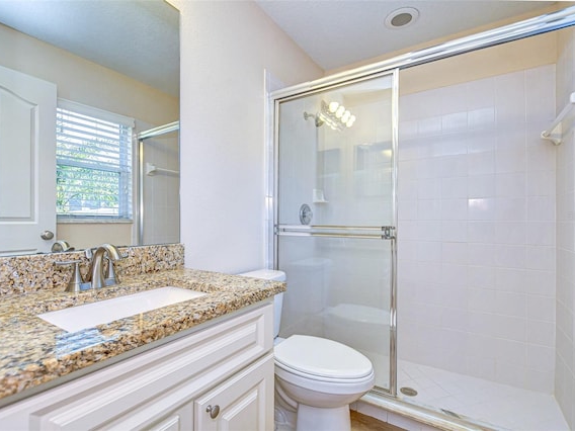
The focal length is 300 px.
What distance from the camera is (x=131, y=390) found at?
1.97 feet

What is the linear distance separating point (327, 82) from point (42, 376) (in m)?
1.85

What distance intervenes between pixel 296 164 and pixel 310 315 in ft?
3.51

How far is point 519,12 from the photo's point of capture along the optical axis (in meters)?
1.96

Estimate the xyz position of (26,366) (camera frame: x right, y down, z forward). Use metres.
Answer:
(-0.40, 0.23, 0.45)

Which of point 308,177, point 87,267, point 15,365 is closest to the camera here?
point 15,365

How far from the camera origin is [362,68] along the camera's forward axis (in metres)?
1.69

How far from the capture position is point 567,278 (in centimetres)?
169

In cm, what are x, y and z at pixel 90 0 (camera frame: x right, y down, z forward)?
(-70, -77, 106)

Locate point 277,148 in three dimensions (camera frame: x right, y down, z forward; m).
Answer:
(-0.07, -0.45, 2.00)

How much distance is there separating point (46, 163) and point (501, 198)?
249 centimetres

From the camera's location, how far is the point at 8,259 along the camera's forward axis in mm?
841

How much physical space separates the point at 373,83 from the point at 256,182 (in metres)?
0.89

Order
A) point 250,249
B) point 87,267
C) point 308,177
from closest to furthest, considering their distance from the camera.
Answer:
point 87,267
point 250,249
point 308,177

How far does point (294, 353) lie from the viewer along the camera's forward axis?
4.83 ft

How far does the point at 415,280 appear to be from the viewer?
7.67 ft

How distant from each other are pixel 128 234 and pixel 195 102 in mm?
707

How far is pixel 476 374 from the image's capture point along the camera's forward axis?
2.10m

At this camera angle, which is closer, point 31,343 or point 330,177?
point 31,343

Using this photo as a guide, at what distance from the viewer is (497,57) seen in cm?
207

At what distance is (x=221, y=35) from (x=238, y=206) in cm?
92

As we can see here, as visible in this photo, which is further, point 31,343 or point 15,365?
point 31,343
